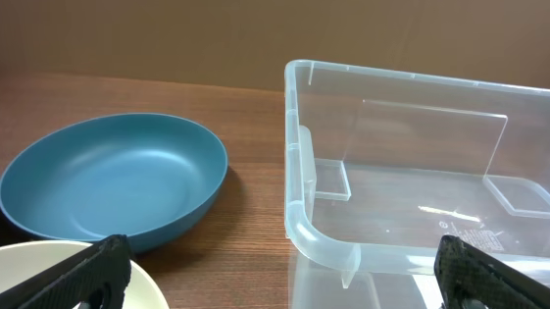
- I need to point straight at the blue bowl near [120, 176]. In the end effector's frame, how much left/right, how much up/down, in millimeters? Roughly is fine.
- 187 mm left, then 125 mm down
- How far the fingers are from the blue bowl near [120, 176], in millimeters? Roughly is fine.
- 324 mm
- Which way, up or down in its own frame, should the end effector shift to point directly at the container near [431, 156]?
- down
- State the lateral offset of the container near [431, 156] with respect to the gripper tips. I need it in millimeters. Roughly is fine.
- 198 mm right
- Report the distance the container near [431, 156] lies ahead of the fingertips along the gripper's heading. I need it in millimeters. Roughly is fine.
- 303 mm
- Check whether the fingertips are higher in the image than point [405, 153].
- no
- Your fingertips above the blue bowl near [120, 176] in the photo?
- no
